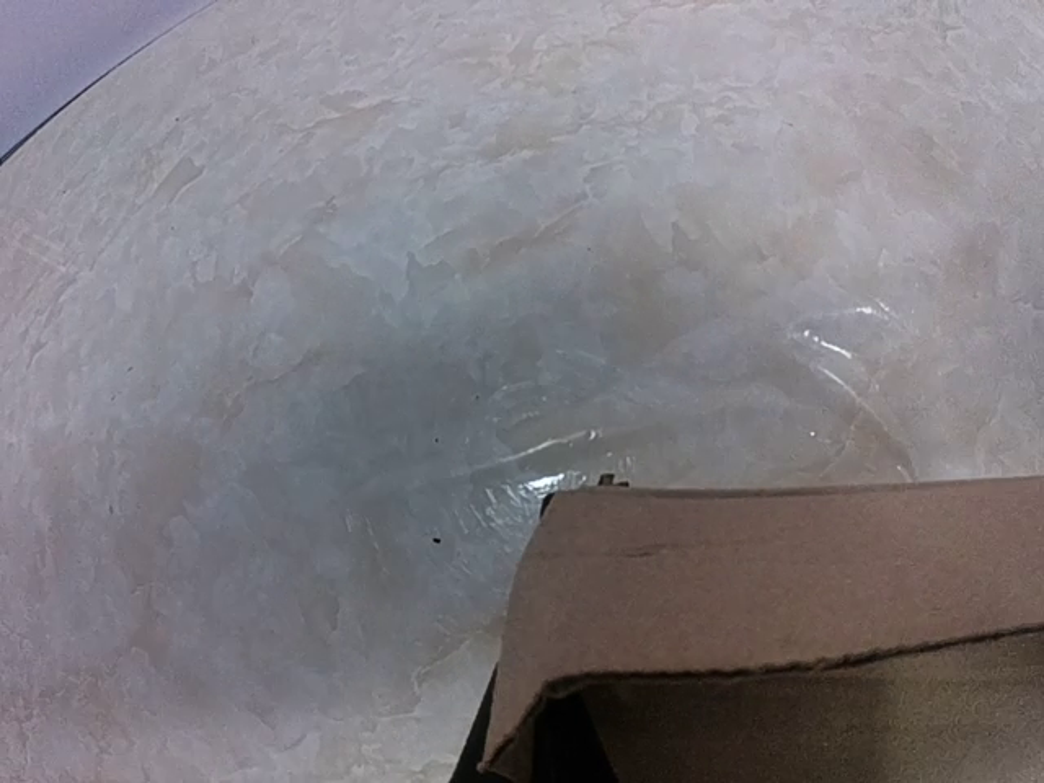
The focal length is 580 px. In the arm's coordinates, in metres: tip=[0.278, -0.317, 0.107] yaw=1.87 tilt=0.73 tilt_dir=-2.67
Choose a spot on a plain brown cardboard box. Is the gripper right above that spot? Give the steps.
Plain brown cardboard box: at (672, 619)
Going straight down, the gripper lands at: (574, 613)
Offset right in the image: about 0.022 m
Offset up in the image: about 0.014 m
Image right, in the arm's axes = (cos(yaw), sin(yaw)) = (cos(1.87), sin(1.87)) = (-0.295, 0.956)
Image up, in the arm's axes = (-sin(yaw), cos(yaw)) = (-0.956, -0.295)
Move = offset right * image right + offset up * image up = 0.022 * (-0.295, 0.956) + 0.014 * (-0.956, -0.295) = (-0.020, 0.017) m
Target = tip + move = (0.278, -0.317) + (-0.020, 0.017) = (0.258, -0.300) m
Distance to move = sqrt((-0.020)^2 + 0.017^2) = 0.026 m
Lined up (within 0.02 m)? 0.026 >= 0.02, so no
